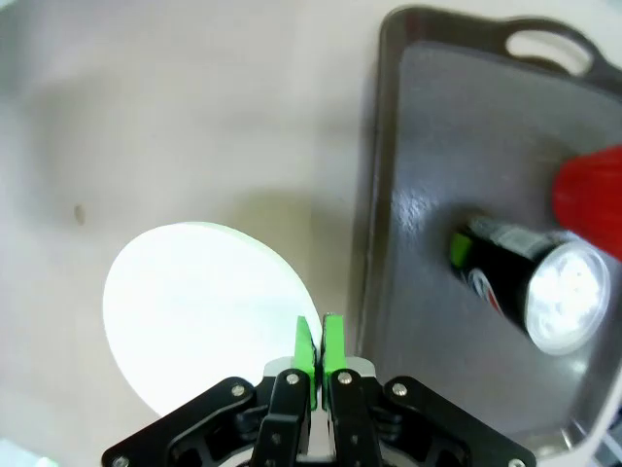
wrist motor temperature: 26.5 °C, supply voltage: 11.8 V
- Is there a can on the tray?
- Yes, a can is lying on the tray.
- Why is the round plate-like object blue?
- It's white, not blue.
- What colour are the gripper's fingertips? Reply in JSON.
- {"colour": "green"}
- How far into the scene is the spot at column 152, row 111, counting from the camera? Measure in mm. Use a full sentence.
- From where the picture was taken, the spot at column 152, row 111 is about 233 mm away.
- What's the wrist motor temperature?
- 26.5 °C
